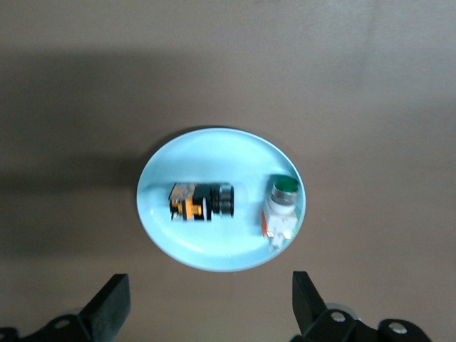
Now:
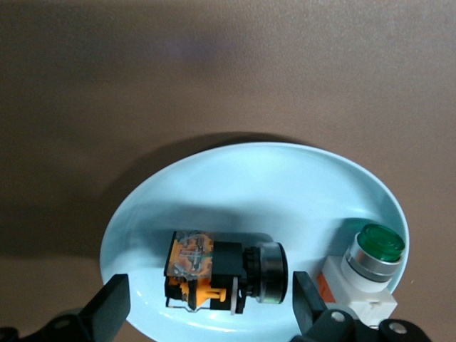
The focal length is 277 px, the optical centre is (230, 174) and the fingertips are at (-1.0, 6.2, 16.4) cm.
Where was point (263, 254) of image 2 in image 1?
[221, 190]
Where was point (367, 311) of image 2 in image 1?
[280, 223]
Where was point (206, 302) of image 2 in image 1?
[192, 217]
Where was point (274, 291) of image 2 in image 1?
[226, 209]
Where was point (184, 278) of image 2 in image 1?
[179, 201]
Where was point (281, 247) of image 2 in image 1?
[232, 187]
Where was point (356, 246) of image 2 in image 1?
[274, 188]
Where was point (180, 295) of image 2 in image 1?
[178, 212]
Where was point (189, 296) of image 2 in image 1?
[182, 212]
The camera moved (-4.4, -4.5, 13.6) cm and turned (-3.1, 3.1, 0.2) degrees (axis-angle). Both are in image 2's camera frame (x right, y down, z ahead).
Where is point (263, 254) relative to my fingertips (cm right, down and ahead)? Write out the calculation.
Match in image 1: (221, 190)
Lens distortion: small
Without the rotation = (221, 190) rotated by (3.1, -3.1, -0.2) degrees = (206, 175)
Parallax in y = 175 - 254 = -79 px
Pixels from centre = 175 - 174 = 1 px
Depth = (focal length * move down - pixels from centre * move ahead) / parallax = (277 * (-4.5) - 1 * 13.6) / (-79) = (-1246.5 - 13.6) / (-79) = -1260.1 / (-79) = 16.0 cm
Right of the camera = (x - centre x) * depth / focal length = (263 - 230) * 16.0 / 277 = 1.9 cm
Down from the camera = (y - centre y) * depth / focal length = (254 - 174) * 16.0 / 277 = 4.6 cm
From the fingertips = (right, down, depth) - fingertips = (1.9, 4.6, 16.0) - (-1.0, 6.2, 16.4) = (2.9, -1.6, -0.4) cm
Between the fingers? maybe
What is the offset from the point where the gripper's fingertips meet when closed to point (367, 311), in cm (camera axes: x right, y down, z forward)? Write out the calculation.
Match in image 1: (280, 223)
Lens distortion: small
Without the rotation = (280, 223) rotated by (3.1, -3.1, -0.2) degrees = (264, 207)
Parallax in y = 207 - 311 = -104 px
Pixels from centre = 207 - 174 = 33 px
Depth = (focal length * move down - pixels from centre * move ahead) / parallax = (277 * (-4.5) - 33 * 13.6) / (-104) = (-1246.5 - 448.8) / (-104) = -1695.3 / (-104) = 16.3 cm
Right of the camera ~ 8.2 cm
Down from the camera ~ 8.2 cm
From the fingertips = (right, down, depth) - fingertips = (8.2, 8.2, 16.3) - (-1.0, 6.2, 16.4) = (9.2, 2.0, -0.1) cm
Between the fingers? no
